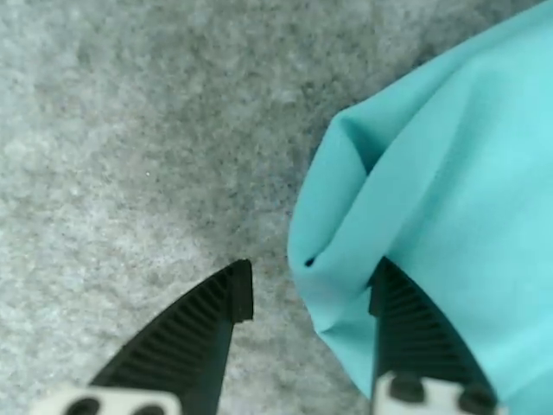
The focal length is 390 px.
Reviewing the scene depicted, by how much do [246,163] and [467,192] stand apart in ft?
0.25

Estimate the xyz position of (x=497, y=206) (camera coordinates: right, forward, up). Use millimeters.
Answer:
(78, 134, -1)

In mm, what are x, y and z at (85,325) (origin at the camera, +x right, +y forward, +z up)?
(-77, 166, -51)

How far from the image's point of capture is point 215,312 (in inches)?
4.10

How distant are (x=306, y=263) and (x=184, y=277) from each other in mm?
49

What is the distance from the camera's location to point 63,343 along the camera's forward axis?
17.1 cm

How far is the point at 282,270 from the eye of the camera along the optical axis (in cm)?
15.3

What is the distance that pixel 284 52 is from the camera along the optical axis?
11.4 cm

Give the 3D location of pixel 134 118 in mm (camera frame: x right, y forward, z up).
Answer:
(-42, 123, 27)

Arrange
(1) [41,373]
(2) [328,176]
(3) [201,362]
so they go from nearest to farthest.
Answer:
(3) [201,362] → (2) [328,176] → (1) [41,373]

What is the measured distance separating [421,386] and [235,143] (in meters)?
0.09

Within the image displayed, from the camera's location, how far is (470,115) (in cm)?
11.8

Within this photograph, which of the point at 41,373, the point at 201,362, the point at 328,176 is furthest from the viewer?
the point at 41,373

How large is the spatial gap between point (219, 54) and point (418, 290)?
88 millimetres

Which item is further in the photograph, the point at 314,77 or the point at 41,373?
the point at 41,373

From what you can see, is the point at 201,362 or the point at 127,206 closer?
the point at 201,362

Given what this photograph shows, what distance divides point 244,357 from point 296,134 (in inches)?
4.13

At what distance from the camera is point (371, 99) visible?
0.386 ft

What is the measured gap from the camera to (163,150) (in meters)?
0.13

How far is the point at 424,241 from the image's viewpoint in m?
0.14

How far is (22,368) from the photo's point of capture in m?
0.18
